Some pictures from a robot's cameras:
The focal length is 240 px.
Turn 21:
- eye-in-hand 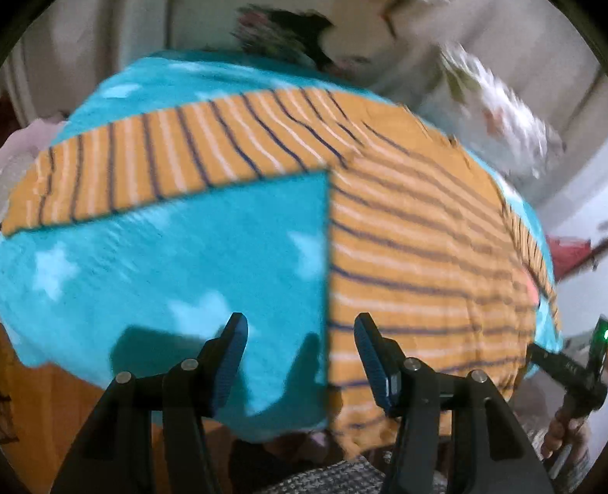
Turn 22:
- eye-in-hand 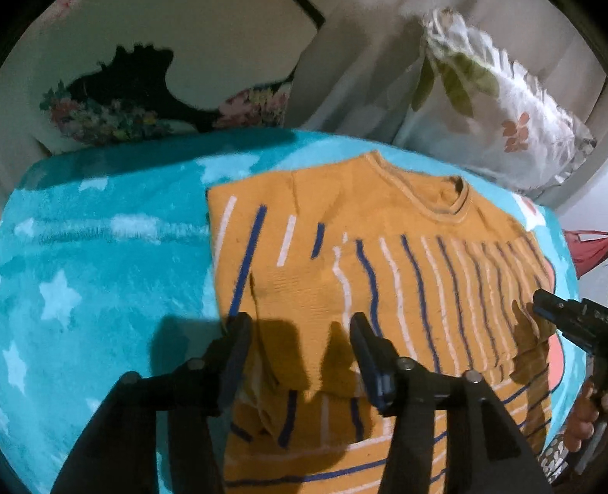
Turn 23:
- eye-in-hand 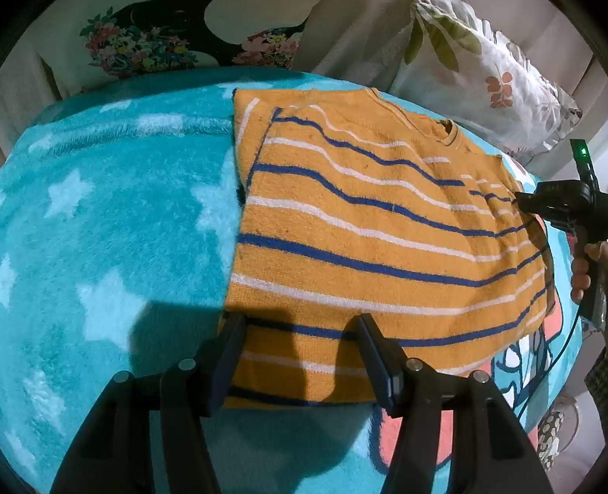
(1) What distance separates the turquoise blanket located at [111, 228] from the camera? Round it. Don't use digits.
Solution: Five inches.
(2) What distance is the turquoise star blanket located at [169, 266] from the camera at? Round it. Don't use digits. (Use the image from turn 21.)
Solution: Six inches.
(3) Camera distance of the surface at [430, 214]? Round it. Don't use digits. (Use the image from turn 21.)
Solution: Ten inches.
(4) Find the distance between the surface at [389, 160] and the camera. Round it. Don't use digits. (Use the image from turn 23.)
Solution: Six inches.
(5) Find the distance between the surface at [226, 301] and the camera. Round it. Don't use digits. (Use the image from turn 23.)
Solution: Four inches.
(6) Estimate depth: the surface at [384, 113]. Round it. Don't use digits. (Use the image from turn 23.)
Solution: Eight inches.
